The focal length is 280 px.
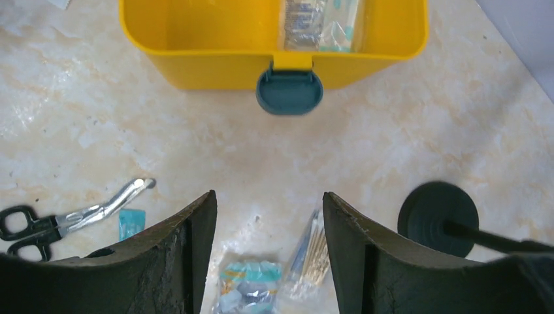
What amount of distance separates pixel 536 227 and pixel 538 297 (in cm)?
50.3

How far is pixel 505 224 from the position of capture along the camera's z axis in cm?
38.6

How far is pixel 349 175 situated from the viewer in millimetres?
336

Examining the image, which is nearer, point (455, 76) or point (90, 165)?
point (90, 165)

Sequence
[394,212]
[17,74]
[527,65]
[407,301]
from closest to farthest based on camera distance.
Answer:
1. [407,301]
2. [17,74]
3. [394,212]
4. [527,65]

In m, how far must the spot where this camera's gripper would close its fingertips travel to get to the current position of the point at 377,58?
0.134

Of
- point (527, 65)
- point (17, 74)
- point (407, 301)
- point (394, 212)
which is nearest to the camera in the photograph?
point (407, 301)

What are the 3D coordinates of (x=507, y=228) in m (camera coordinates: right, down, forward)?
(0.320, 0.097, 0.387)

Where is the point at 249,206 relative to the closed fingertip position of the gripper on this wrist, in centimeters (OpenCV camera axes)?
(-2.6, 3.2, 16.4)

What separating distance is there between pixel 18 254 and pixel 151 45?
9.33 inches

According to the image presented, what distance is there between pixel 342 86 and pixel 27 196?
335mm

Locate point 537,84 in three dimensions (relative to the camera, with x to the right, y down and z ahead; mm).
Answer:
(366, -104, 393)

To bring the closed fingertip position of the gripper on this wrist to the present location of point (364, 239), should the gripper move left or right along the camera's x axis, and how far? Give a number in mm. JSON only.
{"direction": "right", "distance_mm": 31}

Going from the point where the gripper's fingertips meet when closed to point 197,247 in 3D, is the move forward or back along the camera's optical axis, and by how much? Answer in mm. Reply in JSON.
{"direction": "back", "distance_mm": 39}

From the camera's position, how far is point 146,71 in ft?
0.946

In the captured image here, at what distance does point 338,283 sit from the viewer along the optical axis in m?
0.115

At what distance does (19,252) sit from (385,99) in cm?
41.9

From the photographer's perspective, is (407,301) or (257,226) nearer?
(407,301)

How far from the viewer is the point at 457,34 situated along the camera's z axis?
0.364m

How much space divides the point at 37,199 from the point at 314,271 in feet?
0.972

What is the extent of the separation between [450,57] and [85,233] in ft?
1.549

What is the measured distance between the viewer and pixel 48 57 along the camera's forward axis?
0.270m

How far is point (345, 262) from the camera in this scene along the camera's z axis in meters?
0.104

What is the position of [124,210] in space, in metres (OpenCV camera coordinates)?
(-0.155, 0.053, 0.285)

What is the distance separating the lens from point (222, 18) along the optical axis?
0.302 metres

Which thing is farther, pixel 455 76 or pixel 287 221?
pixel 455 76

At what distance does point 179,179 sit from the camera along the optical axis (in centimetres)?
29.7
